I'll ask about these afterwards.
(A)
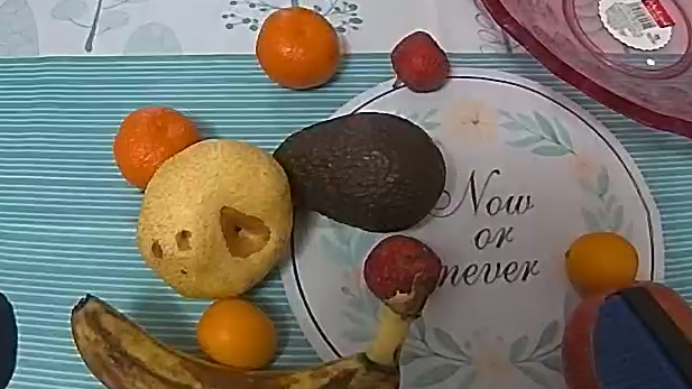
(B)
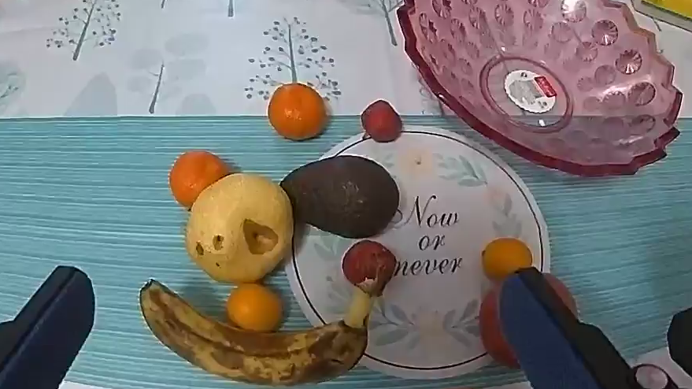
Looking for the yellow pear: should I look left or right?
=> left
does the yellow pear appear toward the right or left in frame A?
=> left
